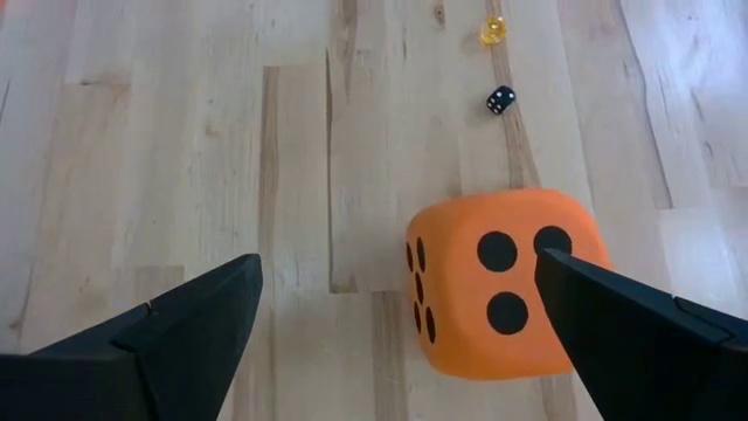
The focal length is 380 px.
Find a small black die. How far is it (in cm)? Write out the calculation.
Location: (500, 101)
Edges: (490, 110), (511, 89)
Size in the image = √((511 − 490)² + (110 − 89)²) = 30 px
Actual size ≈ 1.9 cm
Distance from the camera = focal length × actual size / size in the image = 380 × 1.9 / 30 = 24.1 cm
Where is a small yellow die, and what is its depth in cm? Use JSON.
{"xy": [492, 29], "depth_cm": 27.2}
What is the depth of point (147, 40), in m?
0.262
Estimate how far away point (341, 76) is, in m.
0.264
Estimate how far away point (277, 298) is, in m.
0.228
